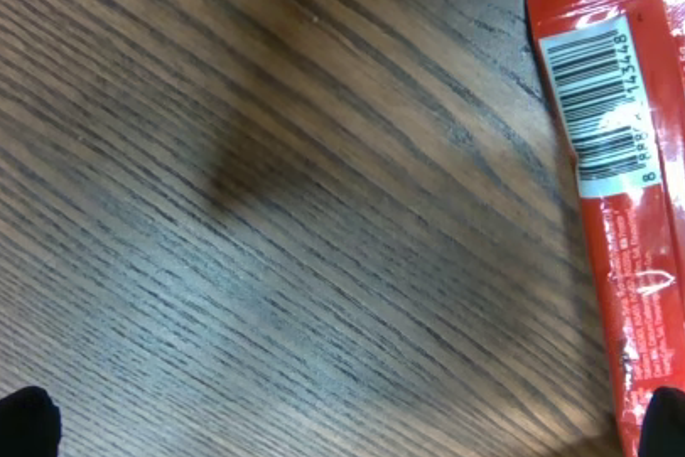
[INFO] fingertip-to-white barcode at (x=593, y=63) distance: 3in
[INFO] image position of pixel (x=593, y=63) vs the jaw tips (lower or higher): Higher
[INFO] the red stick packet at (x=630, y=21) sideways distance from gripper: Right by 2in
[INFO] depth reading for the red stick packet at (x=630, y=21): 4in
